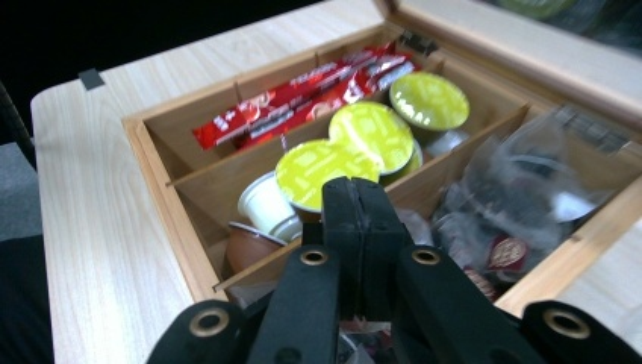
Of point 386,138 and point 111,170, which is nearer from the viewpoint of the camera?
point 386,138

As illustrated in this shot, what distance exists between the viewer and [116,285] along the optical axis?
0.22 m

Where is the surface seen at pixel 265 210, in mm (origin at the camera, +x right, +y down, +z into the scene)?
(-32, 17, 193)

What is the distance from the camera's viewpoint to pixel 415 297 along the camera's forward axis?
0.06 m

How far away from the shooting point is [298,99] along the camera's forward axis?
222 millimetres

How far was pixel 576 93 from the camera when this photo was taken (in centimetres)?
18.3

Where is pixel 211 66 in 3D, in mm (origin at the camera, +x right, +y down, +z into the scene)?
(-134, -142, 404)

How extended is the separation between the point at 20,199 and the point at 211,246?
4.418 feet

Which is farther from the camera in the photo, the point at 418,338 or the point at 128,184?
the point at 128,184

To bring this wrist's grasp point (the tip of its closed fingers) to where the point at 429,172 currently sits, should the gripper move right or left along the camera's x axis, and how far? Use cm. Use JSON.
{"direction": "right", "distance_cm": 5.0}

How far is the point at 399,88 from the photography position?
0.22 metres

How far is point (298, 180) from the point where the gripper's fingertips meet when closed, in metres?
0.06

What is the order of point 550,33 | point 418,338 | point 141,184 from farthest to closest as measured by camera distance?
point 550,33
point 141,184
point 418,338

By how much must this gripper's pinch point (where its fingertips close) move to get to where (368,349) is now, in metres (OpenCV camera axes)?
(0.012, 0.067, 0.032)

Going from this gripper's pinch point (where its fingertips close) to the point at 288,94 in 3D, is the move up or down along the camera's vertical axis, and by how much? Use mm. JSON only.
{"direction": "up", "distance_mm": 65}

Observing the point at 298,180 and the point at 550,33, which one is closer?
the point at 298,180

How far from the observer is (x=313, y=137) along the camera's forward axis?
210 mm

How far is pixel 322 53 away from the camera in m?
0.26

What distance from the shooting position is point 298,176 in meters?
0.17

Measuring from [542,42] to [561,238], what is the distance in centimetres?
36.3

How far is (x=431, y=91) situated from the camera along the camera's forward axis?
0.719ft

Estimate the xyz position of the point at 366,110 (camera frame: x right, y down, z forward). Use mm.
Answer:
(30, -46, 212)

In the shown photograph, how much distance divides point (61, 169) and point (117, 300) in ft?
0.52

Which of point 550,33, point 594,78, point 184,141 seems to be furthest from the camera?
point 550,33

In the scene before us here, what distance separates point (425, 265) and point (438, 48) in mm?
227

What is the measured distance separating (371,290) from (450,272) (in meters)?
0.02

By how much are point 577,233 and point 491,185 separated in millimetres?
42
